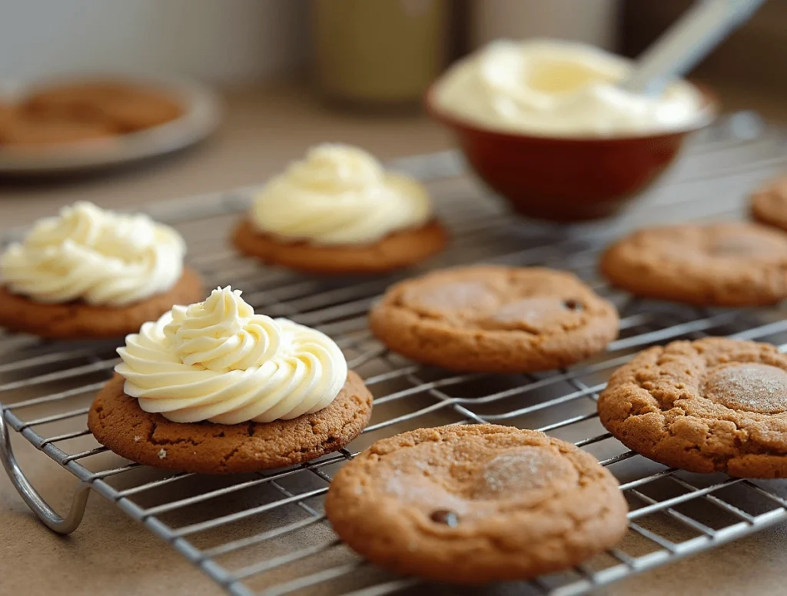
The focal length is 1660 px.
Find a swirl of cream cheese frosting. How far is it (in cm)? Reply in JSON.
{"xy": [230, 364], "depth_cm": 46.6}
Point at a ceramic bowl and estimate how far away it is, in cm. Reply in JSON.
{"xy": [566, 164], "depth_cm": 59.9}
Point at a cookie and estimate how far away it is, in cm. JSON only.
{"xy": [476, 504], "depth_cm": 42.6}
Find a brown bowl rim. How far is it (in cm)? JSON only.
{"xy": [503, 135], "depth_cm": 60.0}
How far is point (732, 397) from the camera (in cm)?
47.5
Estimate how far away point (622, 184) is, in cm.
60.8
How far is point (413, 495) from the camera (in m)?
0.430
